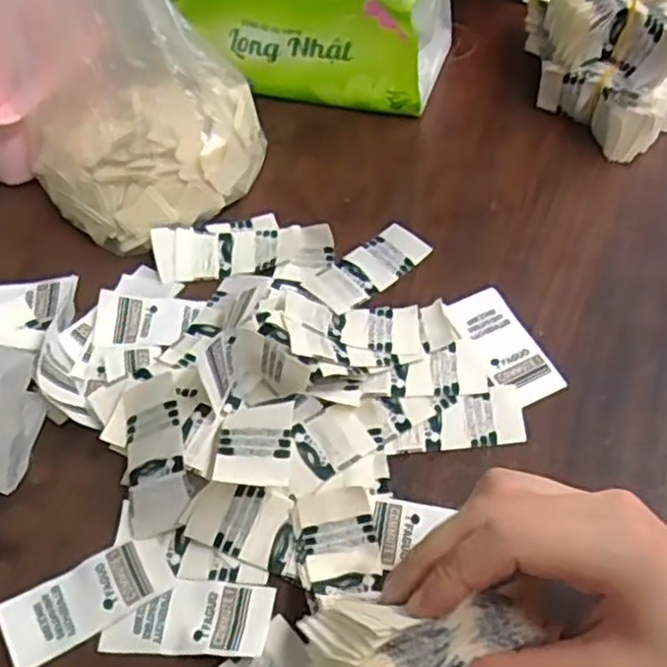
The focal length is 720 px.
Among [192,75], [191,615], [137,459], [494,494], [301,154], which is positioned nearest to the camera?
[494,494]

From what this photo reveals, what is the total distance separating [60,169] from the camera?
1.487 ft

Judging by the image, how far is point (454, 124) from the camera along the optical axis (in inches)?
20.12

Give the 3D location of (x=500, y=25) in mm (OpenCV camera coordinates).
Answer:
(131, -234, 567)

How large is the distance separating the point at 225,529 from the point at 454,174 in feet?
0.908

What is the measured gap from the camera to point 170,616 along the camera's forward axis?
12.87 inches

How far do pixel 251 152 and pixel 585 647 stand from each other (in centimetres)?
35.4

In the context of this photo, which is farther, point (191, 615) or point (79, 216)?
point (79, 216)

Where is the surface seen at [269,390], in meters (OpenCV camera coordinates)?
(-0.033, 0.032, 0.385)

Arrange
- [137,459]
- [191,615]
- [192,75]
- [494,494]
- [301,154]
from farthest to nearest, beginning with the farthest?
1. [301,154]
2. [192,75]
3. [137,459]
4. [191,615]
5. [494,494]

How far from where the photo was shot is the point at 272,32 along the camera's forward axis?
50.0 cm

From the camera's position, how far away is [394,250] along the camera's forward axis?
44.5 centimetres

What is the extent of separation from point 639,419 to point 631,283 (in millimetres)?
92

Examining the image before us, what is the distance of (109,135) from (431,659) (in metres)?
0.347

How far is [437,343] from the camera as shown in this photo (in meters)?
0.399

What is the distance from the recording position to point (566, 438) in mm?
364

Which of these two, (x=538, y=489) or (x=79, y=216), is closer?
(x=538, y=489)

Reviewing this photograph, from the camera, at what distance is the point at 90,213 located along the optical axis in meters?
0.452

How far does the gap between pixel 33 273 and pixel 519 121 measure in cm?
34.0

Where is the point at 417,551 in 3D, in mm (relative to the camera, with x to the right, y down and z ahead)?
(30, 77, 248)

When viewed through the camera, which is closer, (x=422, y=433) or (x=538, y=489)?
(x=538, y=489)

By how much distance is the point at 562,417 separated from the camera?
1.216ft

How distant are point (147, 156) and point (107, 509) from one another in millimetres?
206
